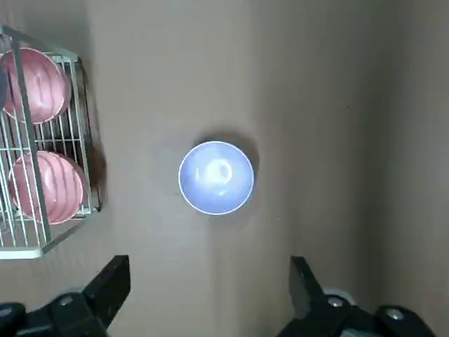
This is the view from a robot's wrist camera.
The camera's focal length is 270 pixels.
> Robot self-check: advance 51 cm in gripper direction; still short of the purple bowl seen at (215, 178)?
no
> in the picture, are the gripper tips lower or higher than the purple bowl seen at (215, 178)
lower
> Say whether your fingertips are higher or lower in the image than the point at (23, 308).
higher
